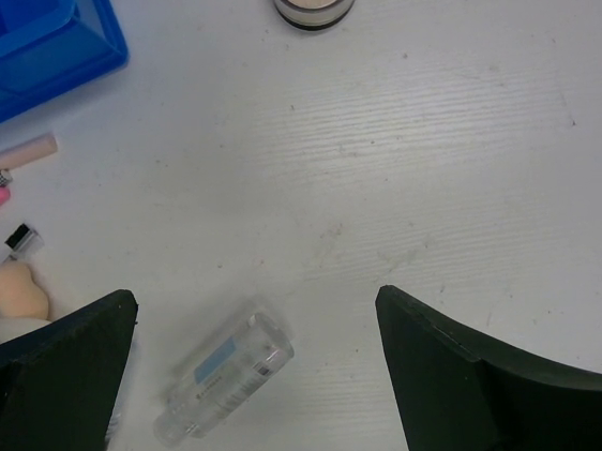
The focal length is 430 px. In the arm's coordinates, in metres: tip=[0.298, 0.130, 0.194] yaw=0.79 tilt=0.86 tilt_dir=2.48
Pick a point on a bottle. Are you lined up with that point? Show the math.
Bottle: at (259, 349)
Spot straight below the gripper: (294, 262)
Offset right in the picture: about -0.021 m
Offset up in the picture: about -0.056 m
Picture right, in the arm's axes = (cos(yaw), sin(yaw)) = (cos(0.79), sin(0.79)) = (0.704, 0.710)
Picture up, in the arm's axes = (-sin(yaw), cos(yaw)) = (-0.710, 0.704)
Move = offset right * picture right + offset up * picture up = -0.021 * (0.704, 0.710) + (-0.056) * (-0.710, 0.704) = (0.025, -0.054) m
New position = tip + move = (0.298, 0.130) + (0.025, -0.054) = (0.323, 0.076) m
Distance to move = sqrt(0.025^2 + (-0.054)^2) = 0.060 m
Lined up (within 0.02 m)? 0.060 >= 0.02, so no
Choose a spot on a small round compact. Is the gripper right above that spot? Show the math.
Small round compact: at (312, 4)
Spot straight below the gripper: (294, 262)
Offset right in the picture: about 0.016 m
Offset up in the picture: about 0.173 m
Picture right, in the arm's axes = (cos(yaw), sin(yaw)) = (cos(0.79), sin(0.79)) = (0.704, 0.710)
Picture up, in the arm's axes = (-sin(yaw), cos(yaw)) = (-0.710, 0.704)
Move = offset right * picture right + offset up * picture up = 0.016 * (0.704, 0.710) + 0.173 * (-0.710, 0.704) = (-0.112, 0.133) m
New position = tip + move = (0.298, 0.130) + (-0.112, 0.133) = (0.186, 0.263) m
Distance to move = sqrt((-0.112)^2 + 0.133^2) = 0.174 m
Lined up (within 0.02 m)? 0.174 >= 0.02, so no
